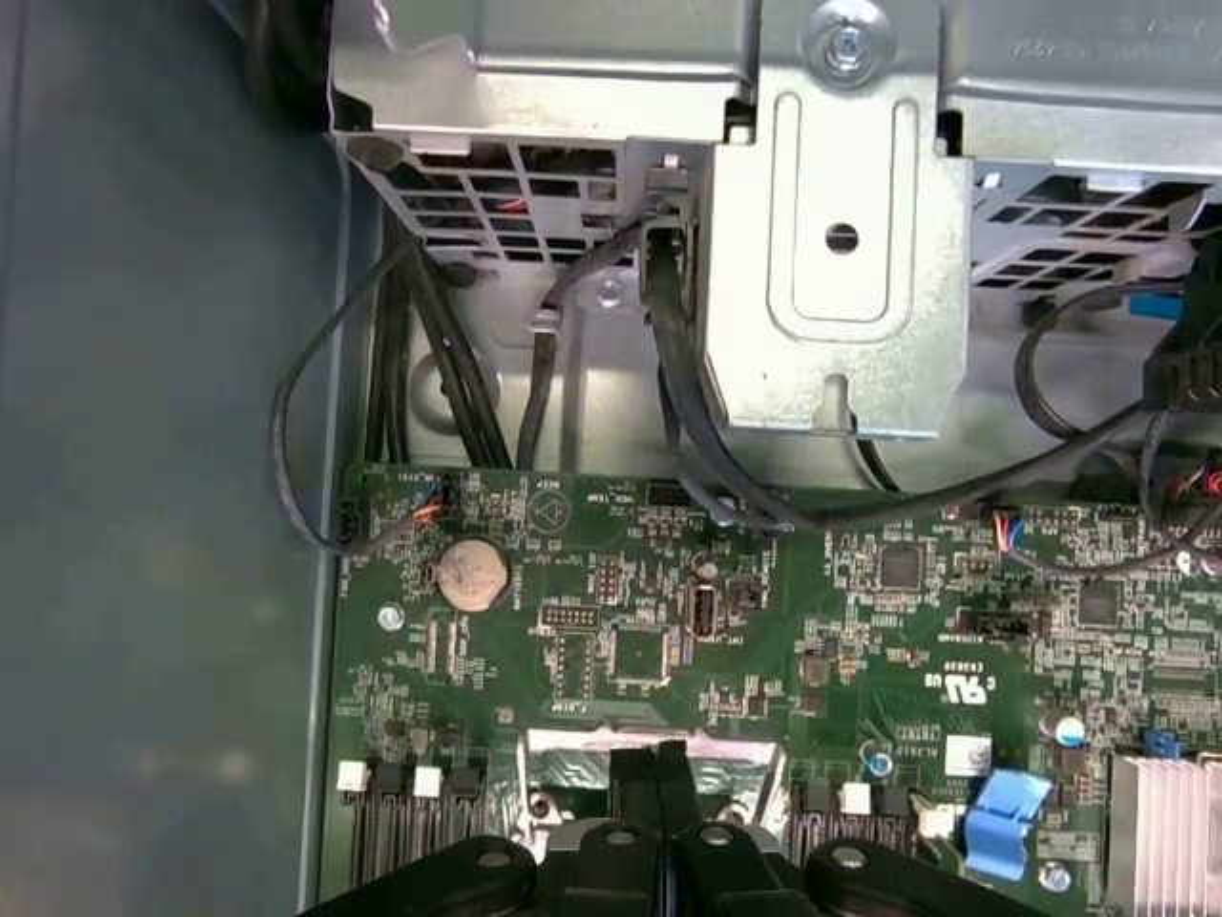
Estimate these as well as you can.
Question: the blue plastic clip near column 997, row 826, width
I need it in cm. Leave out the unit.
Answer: 1.7

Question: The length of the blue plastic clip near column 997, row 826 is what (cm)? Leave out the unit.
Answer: 3.0

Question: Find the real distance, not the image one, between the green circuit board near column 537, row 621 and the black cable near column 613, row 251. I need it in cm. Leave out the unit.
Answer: 10.5

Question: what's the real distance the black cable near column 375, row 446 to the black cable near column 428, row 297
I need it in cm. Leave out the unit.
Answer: 4.8

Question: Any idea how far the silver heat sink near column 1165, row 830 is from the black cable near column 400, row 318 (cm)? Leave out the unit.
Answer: 26.4

